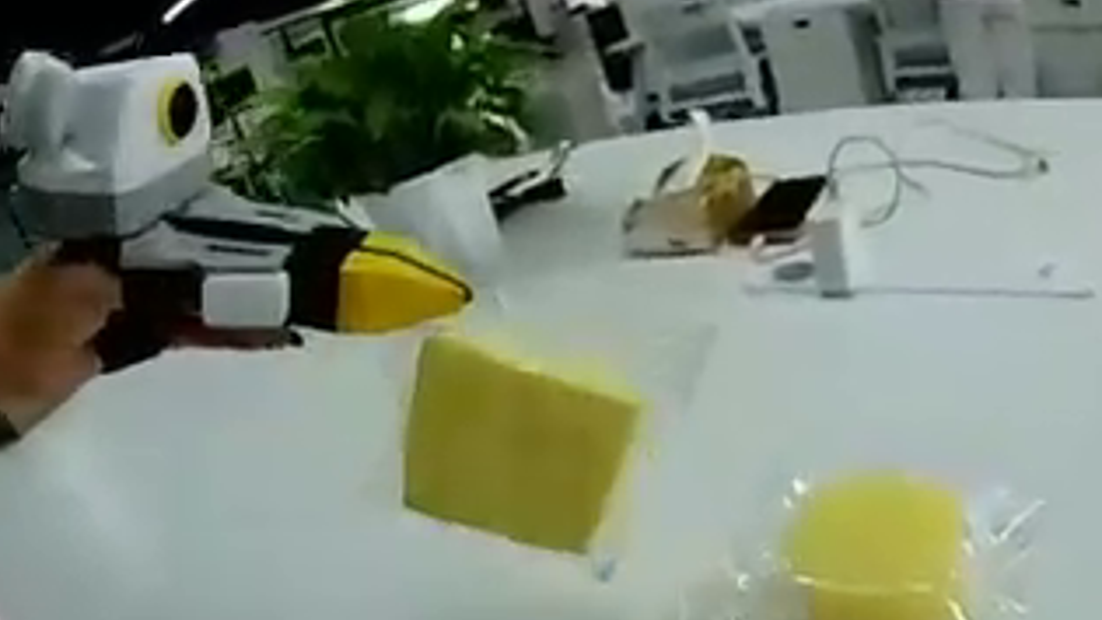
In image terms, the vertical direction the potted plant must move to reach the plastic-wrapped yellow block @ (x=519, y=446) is down.
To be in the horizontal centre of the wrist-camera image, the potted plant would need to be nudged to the right.
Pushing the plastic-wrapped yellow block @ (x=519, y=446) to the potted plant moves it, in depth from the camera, farther
